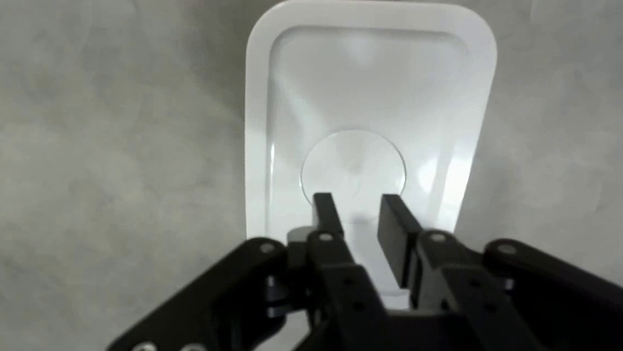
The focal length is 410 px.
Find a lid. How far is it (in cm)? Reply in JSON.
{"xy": [363, 73], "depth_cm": 17.2}
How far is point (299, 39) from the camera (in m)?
0.169
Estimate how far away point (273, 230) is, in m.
0.211
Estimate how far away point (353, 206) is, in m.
0.197
